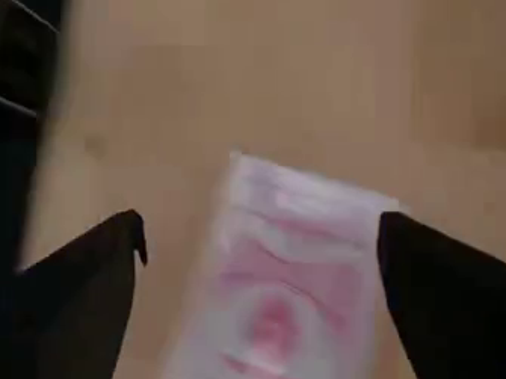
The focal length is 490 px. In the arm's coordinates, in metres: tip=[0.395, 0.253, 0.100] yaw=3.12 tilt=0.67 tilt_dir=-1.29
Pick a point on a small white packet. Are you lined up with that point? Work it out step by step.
Small white packet: at (271, 357)
Where the gripper would land if lowered straight down: (287, 258)
Gap right in the picture ≈ -0.008 m
Gap up in the picture ≈ -0.038 m
Picture right, in the arm's axes = (cos(yaw), sin(yaw)) = (cos(3.12), sin(3.12)) = (-1.000, 0.022)
Picture up, in the arm's axes = (-sin(yaw), cos(yaw)) = (-0.022, -1.000)
Move = gap right × picture right + gap up × picture up = -0.008 × (-1.000, 0.022) + (-0.038) × (-0.022, -1.000) = (0.009, 0.038) m
Target = tip + move = (0.395, 0.253) + (0.009, 0.038) = (0.404, 0.291) m
Length of the move = √(0.009² + 0.038²) = 0.039 m
Lined up (within 0.02 m)? 0.039 ≥ 0.02, so no
